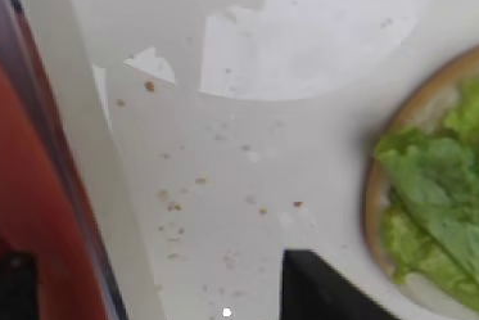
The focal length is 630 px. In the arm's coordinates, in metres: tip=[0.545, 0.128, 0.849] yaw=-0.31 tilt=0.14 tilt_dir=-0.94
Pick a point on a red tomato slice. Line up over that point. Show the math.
Red tomato slice: pixel (16, 174)
Spot straight below the gripper: (130, 149)
Error right in the image ≈ -0.026 m
Error up in the image ≈ 0.024 m (as if seen from straight overhead; perspective puts the point's pixel below the landing spot)
Image right, in the arm's axes = (cos(yaw), sin(yaw)) = (cos(-0.31), sin(-0.31)) = (0.952, -0.305)
Image up, in the arm's axes = (-sin(yaw), cos(yaw)) = (0.305, 0.952)
Move = error right * image right + error up * image up = -0.026 * (0.952, -0.305) + 0.024 * (0.305, 0.952) = (-0.017, 0.031) m
Target = tip + move = (0.545, 0.128) + (-0.017, 0.031) = (0.528, 0.159) m
Length of the move = sqrt((-0.017)^2 + 0.031^2) = 0.035 m
Already lined up (within 0.02 m)? 0.035 >= 0.02, so no
